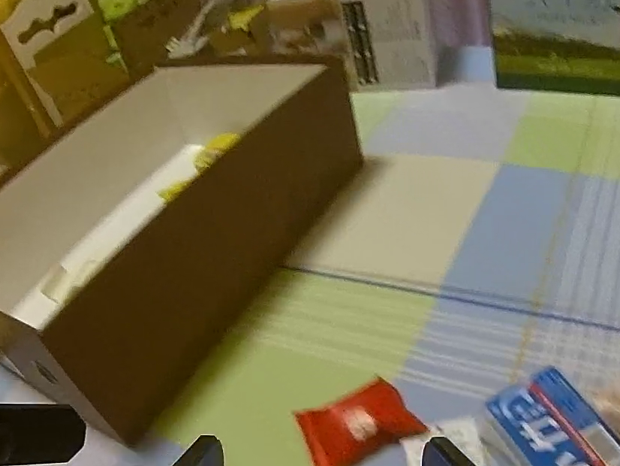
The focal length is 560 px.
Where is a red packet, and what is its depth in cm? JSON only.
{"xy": [359, 426], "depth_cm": 31.1}
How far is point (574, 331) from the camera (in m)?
0.35
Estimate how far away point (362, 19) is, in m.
0.57
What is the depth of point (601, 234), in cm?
40.2
